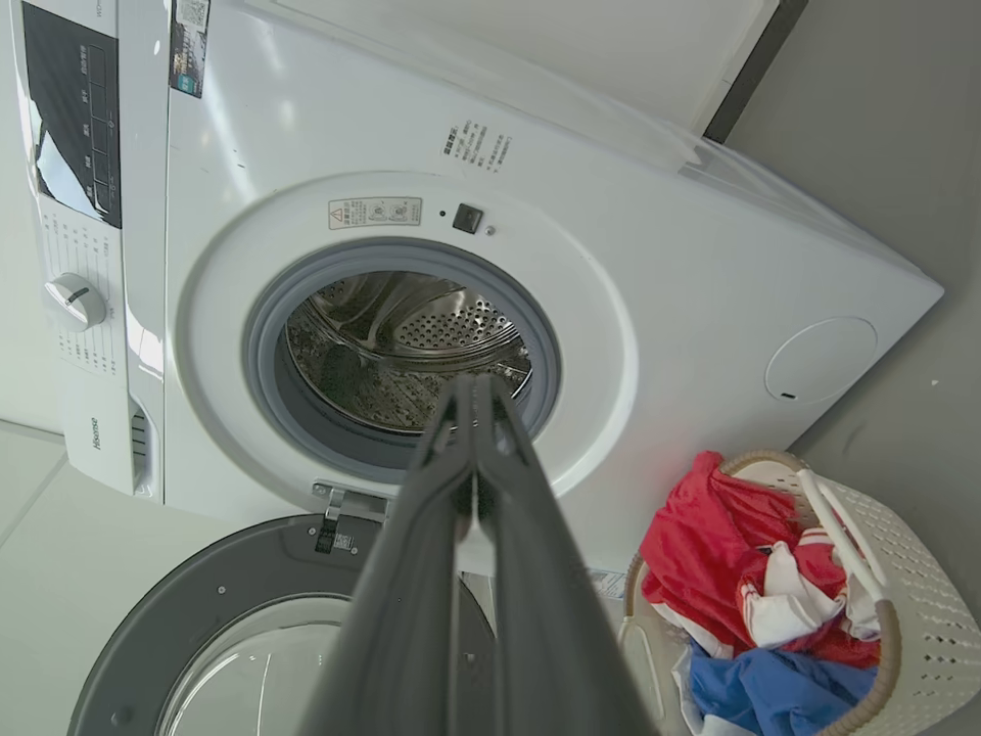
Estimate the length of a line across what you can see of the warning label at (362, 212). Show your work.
Physical span ≈ 8.0 cm
Edges: (328, 214), (420, 209)
Span in the image = sqrt((420 - 328)^2 + (214 - 209)^2) = 92 px
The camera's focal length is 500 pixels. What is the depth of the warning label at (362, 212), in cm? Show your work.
Depth = focal length * physical span / span in the image = 500 * 8.0 / 92 = 43.5 cm
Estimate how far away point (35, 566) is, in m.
1.030
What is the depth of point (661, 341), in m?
0.490
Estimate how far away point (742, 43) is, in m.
0.834
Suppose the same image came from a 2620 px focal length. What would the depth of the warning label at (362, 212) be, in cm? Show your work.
Depth = focal length * physical span / span in the image = 2620 * 8.0 / 92 = 227.8 cm
